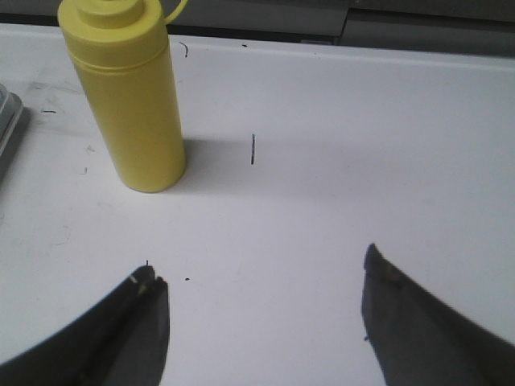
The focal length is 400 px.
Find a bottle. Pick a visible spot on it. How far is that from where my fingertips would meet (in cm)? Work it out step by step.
Where the fingertips would meet: pixel (265, 292), depth ≈ 11.7 cm
Bottle: pixel (117, 38), depth ≈ 22.6 cm
Forward = object depth - fingertip depth = 22.6 - 11.7 = 10.9 cm
Right of the fingertips ≈ -8.1 cm
Down from the fingertips ≈ -11.4 cm
Distance = sqrt(forward^2 + right^2 + down^2) = sqrt(10.9^2 + (-8.1)^2 + (-11.4)^2) = 17.7 cm
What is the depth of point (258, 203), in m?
0.362
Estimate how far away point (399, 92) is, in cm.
45.7
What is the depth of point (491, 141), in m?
0.424
